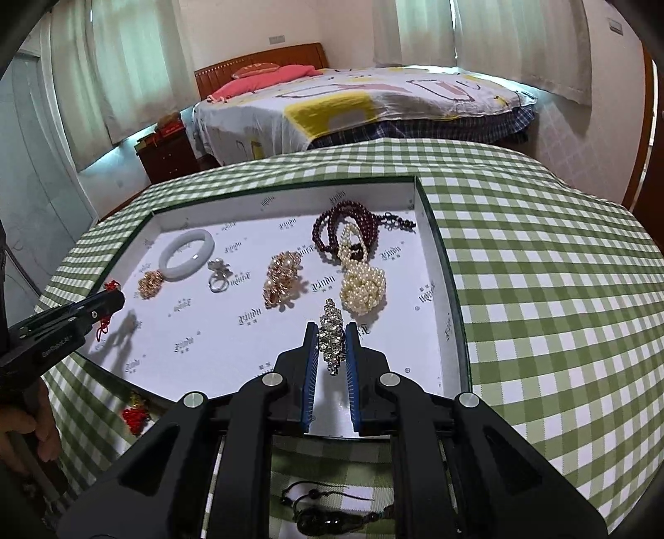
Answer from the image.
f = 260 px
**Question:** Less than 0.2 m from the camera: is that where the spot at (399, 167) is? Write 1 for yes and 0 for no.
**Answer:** 0

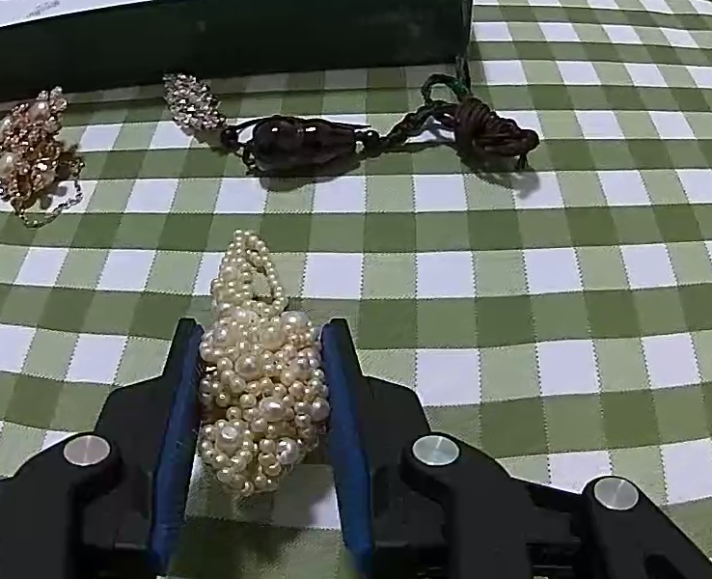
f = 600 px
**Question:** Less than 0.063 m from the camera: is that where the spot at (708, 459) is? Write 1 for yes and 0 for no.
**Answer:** 0

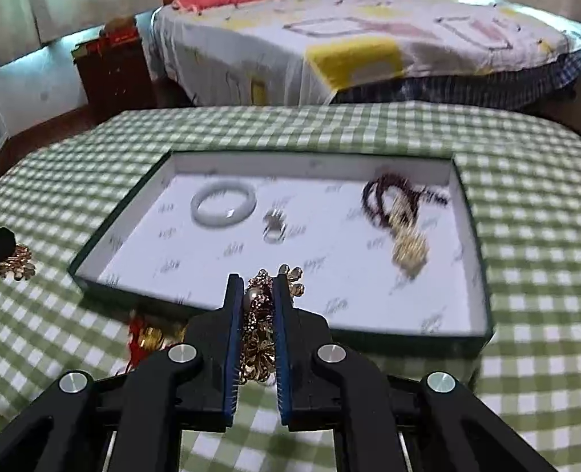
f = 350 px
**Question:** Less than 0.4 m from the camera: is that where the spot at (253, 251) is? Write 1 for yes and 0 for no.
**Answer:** 1

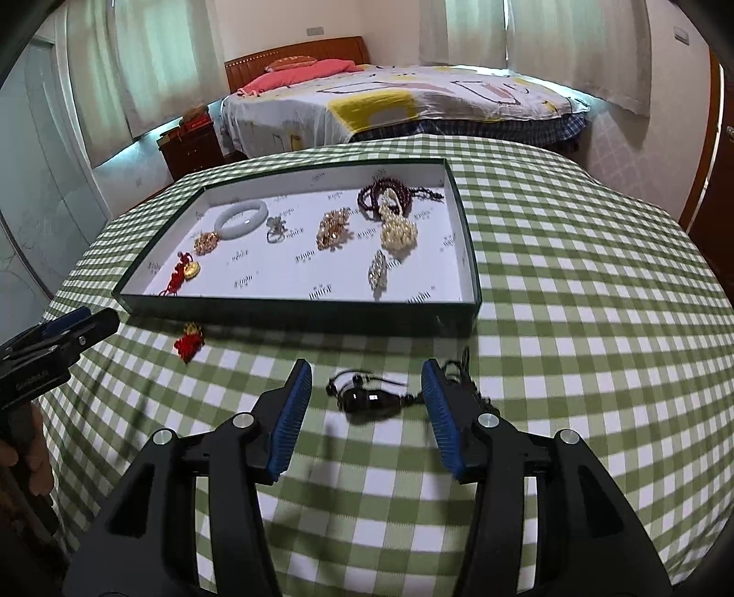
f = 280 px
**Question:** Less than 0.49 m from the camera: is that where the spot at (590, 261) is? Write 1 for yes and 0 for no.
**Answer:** 1

